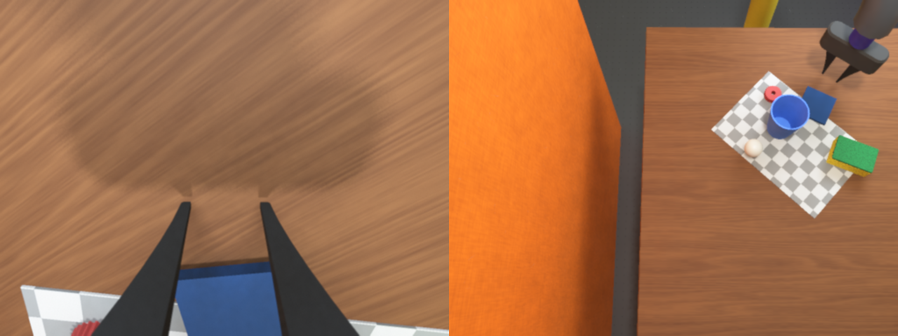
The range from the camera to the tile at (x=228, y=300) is 17.6 centimeters.
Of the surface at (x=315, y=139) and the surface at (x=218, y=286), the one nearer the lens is the surface at (x=315, y=139).
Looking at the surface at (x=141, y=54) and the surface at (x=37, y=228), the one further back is the surface at (x=37, y=228).
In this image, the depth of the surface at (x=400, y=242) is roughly 16.5 centimeters.
